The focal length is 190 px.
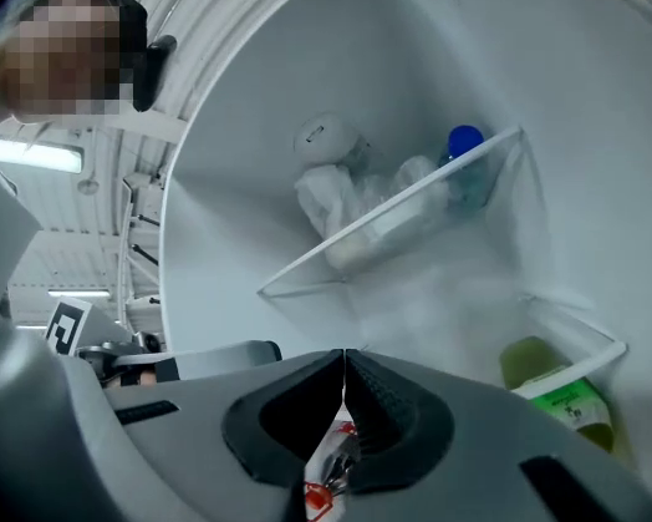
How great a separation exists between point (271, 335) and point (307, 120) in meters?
0.36

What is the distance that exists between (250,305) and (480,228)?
47.5 cm

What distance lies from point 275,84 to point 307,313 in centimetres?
39.8

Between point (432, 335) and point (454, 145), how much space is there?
38.4 cm

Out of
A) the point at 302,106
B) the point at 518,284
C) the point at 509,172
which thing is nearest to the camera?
the point at 509,172

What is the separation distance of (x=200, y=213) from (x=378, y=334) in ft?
1.55

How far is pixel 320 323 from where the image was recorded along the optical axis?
1.303 feet

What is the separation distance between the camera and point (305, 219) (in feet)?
1.71

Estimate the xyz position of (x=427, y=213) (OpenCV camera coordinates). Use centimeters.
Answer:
(14.2, -6.6, 23.6)

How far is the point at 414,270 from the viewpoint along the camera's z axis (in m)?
0.41

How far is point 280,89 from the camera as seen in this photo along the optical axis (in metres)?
0.20

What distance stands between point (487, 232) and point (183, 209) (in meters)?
0.58

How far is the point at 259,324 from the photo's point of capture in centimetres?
29.8

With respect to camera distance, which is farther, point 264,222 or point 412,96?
point 264,222

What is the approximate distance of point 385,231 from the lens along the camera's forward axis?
0.26 m

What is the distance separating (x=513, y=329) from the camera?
0.865ft

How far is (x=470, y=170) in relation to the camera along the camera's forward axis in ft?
0.59

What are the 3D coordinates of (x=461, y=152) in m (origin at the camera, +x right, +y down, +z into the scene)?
(0.151, -0.123, 0.162)

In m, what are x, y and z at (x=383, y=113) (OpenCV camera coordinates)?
(0.099, -0.265, 0.273)

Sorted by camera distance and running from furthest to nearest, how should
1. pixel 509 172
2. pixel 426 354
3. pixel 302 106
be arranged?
1. pixel 426 354
2. pixel 302 106
3. pixel 509 172

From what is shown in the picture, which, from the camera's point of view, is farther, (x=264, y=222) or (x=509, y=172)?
(x=264, y=222)

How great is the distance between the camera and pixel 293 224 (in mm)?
472
